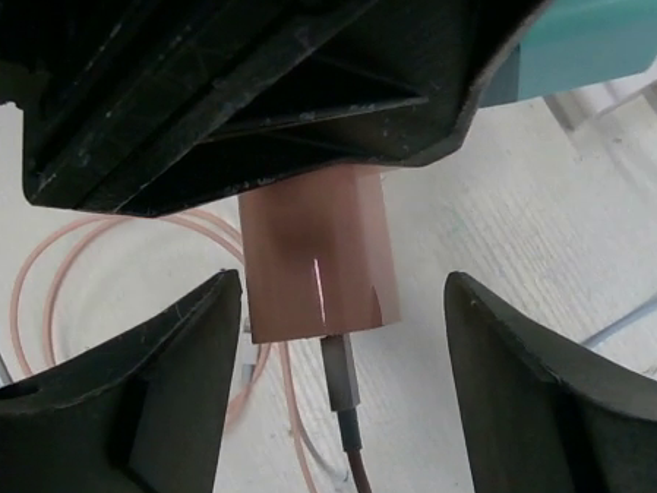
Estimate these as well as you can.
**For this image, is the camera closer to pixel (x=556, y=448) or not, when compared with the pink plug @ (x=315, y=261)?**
Yes

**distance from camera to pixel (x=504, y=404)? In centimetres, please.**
9.6 centimetres

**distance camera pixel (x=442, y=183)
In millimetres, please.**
262 millimetres

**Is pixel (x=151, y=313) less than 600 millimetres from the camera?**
Yes

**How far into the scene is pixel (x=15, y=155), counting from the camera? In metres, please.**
0.296 metres

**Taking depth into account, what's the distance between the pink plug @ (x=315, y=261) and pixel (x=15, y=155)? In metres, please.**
0.243 metres

